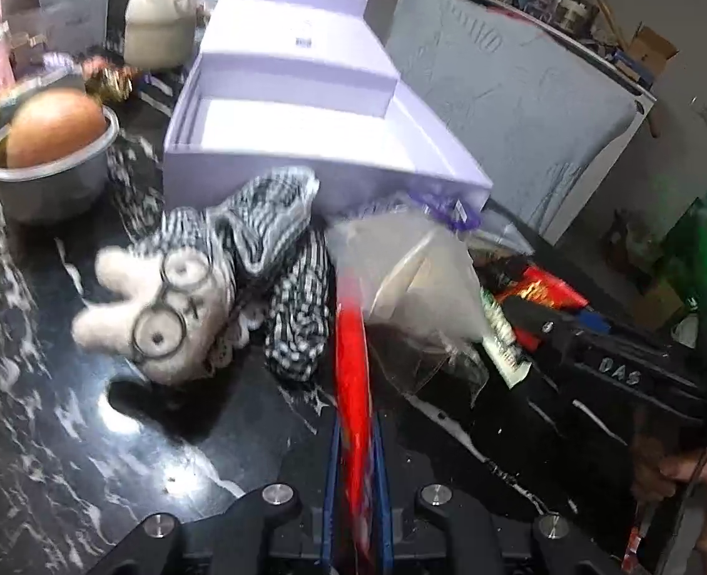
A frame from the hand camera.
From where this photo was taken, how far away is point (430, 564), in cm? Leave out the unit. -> 6
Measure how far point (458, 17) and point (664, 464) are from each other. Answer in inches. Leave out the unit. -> 28
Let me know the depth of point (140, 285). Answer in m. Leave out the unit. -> 0.13
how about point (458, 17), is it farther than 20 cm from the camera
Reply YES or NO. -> YES
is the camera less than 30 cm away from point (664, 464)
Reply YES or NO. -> YES
